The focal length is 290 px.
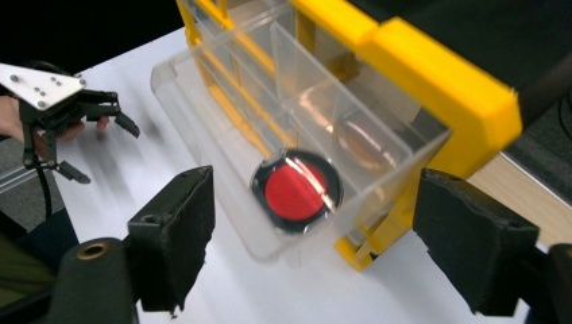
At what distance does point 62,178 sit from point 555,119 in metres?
1.483

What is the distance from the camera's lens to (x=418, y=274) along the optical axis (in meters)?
0.369

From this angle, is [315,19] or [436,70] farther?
[315,19]

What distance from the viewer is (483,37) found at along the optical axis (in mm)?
128

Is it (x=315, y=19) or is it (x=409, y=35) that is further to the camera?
(x=315, y=19)

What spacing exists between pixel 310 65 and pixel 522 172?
46.6cm

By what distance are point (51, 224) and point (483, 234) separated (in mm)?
625

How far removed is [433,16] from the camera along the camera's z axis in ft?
0.449

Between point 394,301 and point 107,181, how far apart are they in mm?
445

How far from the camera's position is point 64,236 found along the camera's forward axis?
0.484m

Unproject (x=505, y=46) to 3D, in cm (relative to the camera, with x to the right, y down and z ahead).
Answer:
(9.4, -4.9, 12.5)

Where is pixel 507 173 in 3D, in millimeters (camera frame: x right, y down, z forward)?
(348, 18, 455)

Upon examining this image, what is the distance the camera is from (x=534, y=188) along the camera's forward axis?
438 mm

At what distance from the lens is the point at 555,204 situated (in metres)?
0.420

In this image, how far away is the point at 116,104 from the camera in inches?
17.40

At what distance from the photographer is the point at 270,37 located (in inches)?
7.31
